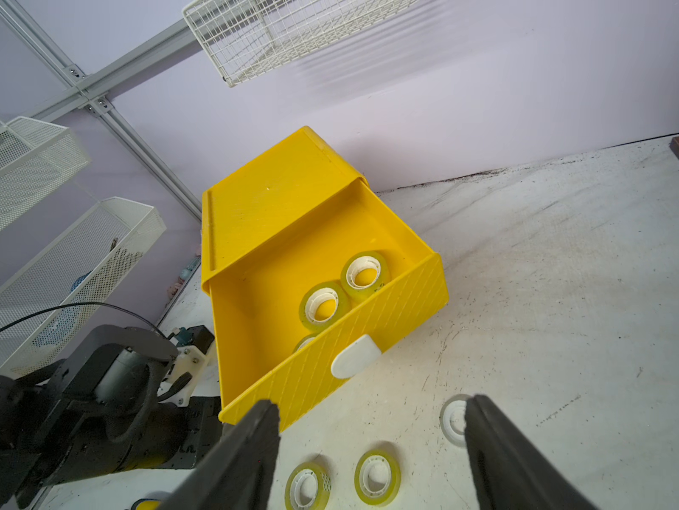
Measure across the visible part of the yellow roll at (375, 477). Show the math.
Actual span ≈ 5.0 cm
Edges: (354, 477), (400, 477)
Span in the image = 400 − 354 = 46 px
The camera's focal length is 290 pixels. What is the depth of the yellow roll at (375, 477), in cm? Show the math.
Depth = focal length × actual span / span in the image = 290 × 5.0 / 46 = 31.5 cm
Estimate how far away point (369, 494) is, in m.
0.298
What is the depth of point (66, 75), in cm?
58.4
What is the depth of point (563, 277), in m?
0.379
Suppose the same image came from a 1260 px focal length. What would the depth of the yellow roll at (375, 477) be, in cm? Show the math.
Depth = focal length × actual span / span in the image = 1260 × 5.0 / 46 = 137.0 cm
